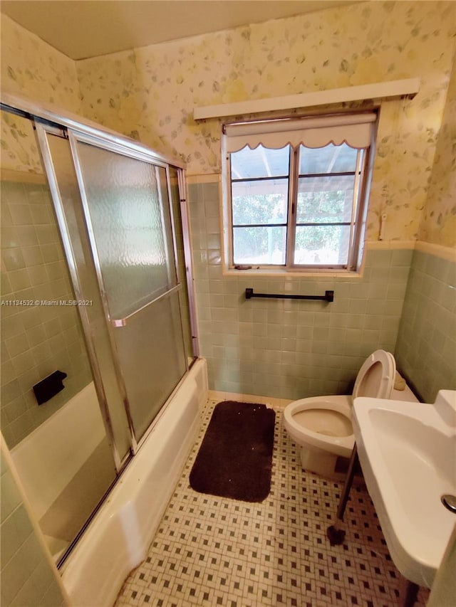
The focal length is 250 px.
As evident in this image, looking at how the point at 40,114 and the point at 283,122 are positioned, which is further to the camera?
the point at 283,122

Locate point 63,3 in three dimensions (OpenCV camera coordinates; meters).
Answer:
(-0.73, -1.33, 1.13)

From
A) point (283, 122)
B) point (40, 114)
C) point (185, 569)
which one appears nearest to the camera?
point (40, 114)

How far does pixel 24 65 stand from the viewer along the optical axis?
1.29 metres

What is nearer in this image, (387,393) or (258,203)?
(387,393)

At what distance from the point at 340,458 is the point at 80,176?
6.04ft

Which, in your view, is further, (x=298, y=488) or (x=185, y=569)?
(x=298, y=488)

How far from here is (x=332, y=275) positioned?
61.8 inches

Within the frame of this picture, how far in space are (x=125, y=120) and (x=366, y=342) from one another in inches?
81.7

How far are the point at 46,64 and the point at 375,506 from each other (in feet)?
7.98

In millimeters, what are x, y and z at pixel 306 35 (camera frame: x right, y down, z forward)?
(388, -1332, 1262)

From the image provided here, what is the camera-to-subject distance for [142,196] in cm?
130

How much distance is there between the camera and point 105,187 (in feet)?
3.43

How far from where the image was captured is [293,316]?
1717 millimetres

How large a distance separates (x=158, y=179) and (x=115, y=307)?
30.6 inches

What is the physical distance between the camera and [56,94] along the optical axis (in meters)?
1.46

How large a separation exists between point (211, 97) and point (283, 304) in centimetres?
129

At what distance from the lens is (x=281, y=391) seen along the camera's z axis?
1.93 meters

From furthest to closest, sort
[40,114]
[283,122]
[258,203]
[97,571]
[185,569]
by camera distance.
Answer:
[258,203] → [283,122] → [185,569] → [97,571] → [40,114]

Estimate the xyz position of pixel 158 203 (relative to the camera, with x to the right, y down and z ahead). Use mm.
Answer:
(-398, -571, 1453)

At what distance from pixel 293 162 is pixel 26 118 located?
1350 millimetres

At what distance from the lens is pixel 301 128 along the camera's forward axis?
1419 millimetres

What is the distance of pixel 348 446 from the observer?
125cm
